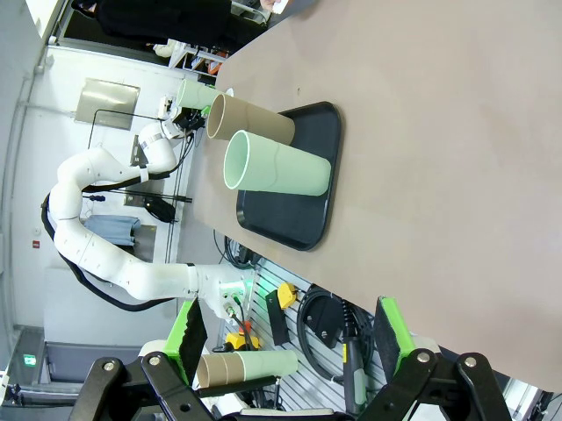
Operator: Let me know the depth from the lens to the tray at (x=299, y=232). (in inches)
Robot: 22.6
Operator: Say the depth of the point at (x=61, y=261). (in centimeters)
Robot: 349.8
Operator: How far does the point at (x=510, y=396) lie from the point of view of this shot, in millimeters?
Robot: 324
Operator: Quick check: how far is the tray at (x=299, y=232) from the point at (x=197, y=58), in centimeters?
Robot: 317.0
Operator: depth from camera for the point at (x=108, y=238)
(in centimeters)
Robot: 363.6
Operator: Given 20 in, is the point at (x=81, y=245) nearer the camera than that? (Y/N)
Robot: N
